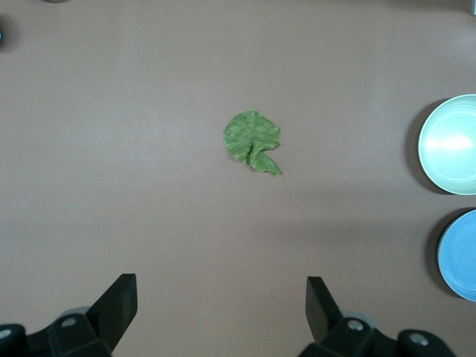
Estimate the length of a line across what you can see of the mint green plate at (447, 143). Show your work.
Real size ≈ 17.9 cm
Edge pixels: (446, 101), (446, 190)
Size in the image = 190 - 101 = 89 px
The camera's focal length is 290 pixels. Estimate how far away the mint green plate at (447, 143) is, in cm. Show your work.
Distance = focal length · real size / size in the image = 290 · 17.9 / 89 = 58.3 cm
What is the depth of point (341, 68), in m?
0.585
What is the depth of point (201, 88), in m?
0.592
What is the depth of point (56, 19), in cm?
58.7
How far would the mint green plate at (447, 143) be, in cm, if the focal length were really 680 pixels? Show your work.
Distance = focal length · real size / size in the image = 680 · 17.9 / 89 = 136.8 cm
